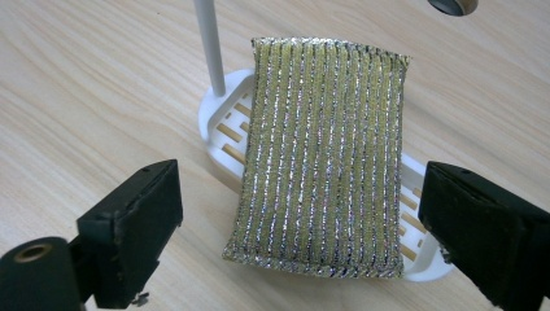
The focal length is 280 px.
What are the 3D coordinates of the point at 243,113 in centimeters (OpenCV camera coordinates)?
(-2.0, -2.7, 18.5)

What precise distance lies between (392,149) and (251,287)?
0.11 metres

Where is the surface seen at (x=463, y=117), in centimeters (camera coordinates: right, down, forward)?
(14.4, -2.9, 21.3)

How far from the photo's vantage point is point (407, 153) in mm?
199

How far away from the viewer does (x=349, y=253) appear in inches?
5.48

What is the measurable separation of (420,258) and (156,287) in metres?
0.15

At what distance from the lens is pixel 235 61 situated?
0.22 metres

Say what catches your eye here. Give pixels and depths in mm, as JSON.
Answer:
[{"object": "white slotted soap rack", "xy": [217, 122], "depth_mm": 178}]

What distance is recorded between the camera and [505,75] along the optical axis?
230 mm

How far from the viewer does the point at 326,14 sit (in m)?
0.24

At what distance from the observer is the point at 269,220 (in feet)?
0.47

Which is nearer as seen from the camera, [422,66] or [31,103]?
[31,103]

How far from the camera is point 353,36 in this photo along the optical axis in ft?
0.76

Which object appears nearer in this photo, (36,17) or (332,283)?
(332,283)

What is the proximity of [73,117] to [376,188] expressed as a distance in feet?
0.66

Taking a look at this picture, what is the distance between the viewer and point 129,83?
202 mm

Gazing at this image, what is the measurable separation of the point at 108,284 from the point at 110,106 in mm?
164
